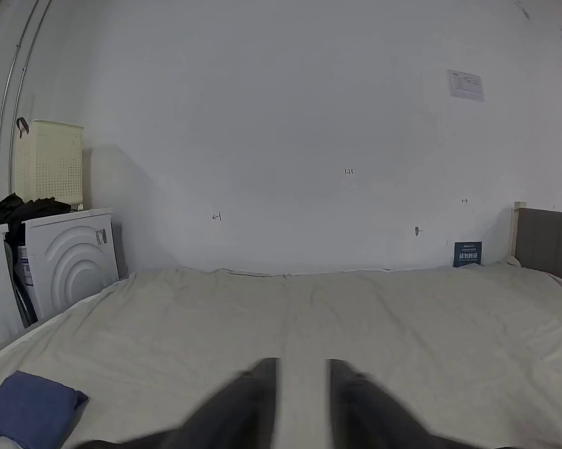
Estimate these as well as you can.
Input: I want the depth gap: how far behind the spot at (442,339) is the spot at (115,155)?
Output: about 0.845 m
Input: What depth does the camera see the spot at (462,212) at?
Output: about 1.106 m
Input: Tell me the distance from the viewpoint to the spot at (120,250).
Output: about 1.384 m
Input: Is it more than 0.7 m from the camera to the spot at (382,24)?
Output: yes
Input: depth of the spot at (316,413)
Output: about 0.333 m
Input: Depth reading at the spot at (451,302)?
Output: about 0.672 m
Input: Measure the straight-line distance from the spot at (115,155) to the spot at (382,24).
Output: about 1.652 m
